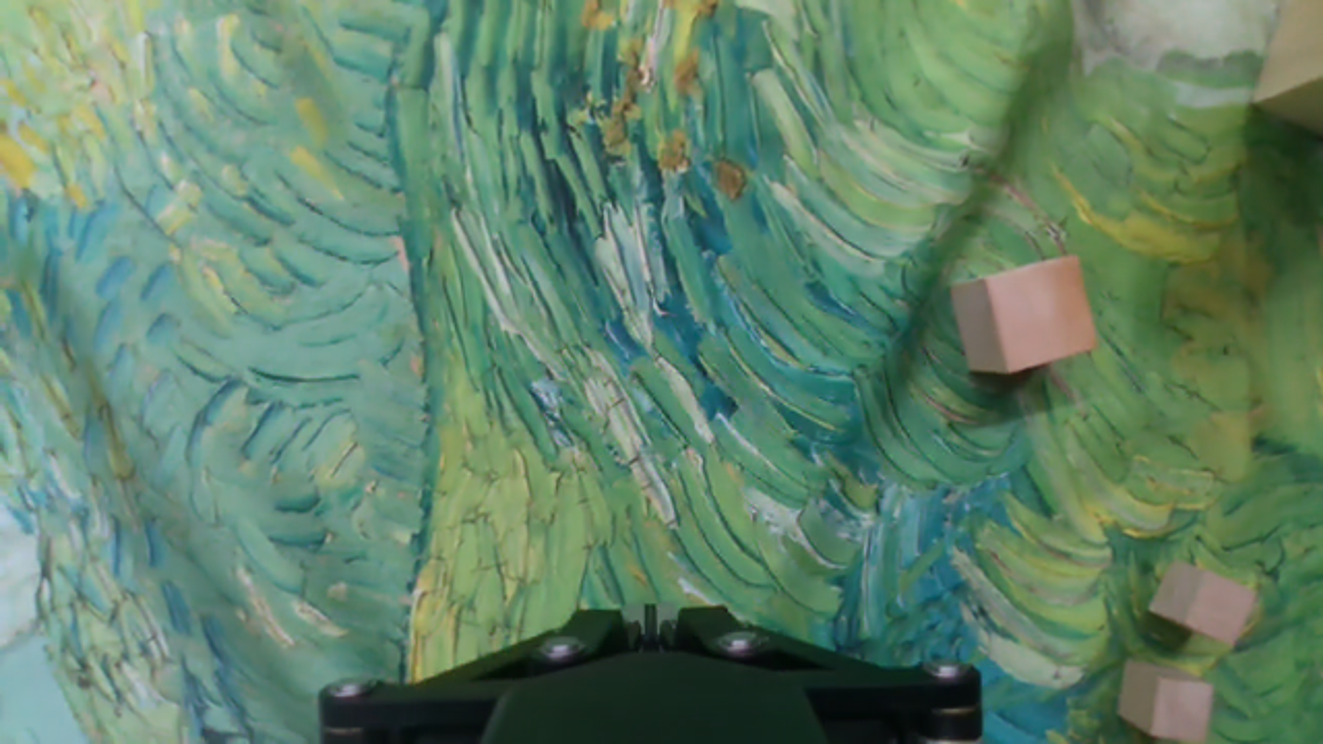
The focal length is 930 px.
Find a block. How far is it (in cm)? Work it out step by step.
Pixel: (1022, 308)
Edge pixels: (1013, 271), (1036, 365)
Apparent size = √((1036 − 1013)² + (365 − 271)²) = 97 px
Real size ≈ 3.1 cm
Distance = focal length × real size ÷ apparent size = 930 × 3.1 ÷ 97 = 29.7 cm
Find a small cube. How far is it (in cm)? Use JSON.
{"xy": [1164, 709], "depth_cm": 31.4}
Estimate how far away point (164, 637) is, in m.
0.296
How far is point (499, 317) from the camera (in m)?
0.309
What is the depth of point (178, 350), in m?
0.294
